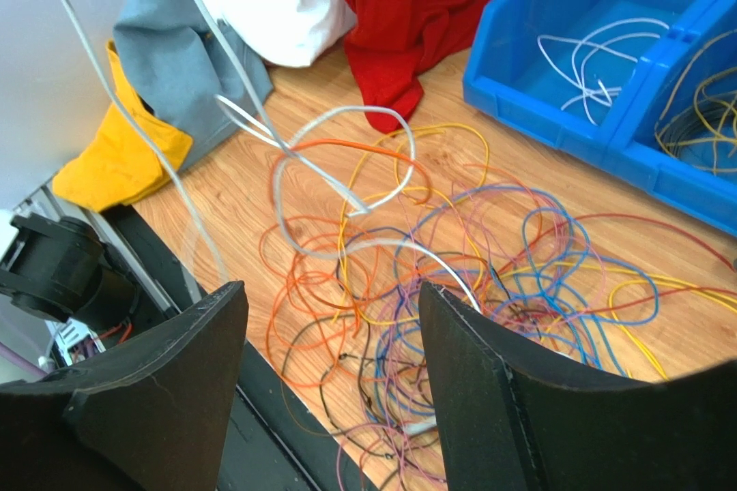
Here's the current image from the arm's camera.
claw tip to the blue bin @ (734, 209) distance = 0.333m.
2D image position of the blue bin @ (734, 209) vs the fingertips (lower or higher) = Higher.
